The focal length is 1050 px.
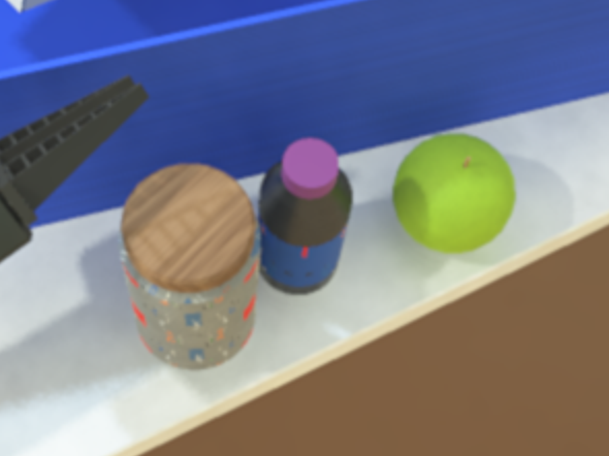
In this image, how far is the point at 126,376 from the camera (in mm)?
636

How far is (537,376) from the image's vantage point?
154.8cm

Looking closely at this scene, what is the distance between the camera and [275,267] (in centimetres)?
63.7

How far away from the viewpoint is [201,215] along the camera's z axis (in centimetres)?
53.4

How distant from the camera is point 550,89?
716mm

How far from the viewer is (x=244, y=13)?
75.4 cm

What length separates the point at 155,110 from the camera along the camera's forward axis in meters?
0.593

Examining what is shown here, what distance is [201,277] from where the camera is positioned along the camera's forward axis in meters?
0.519

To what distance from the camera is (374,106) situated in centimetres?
66.4
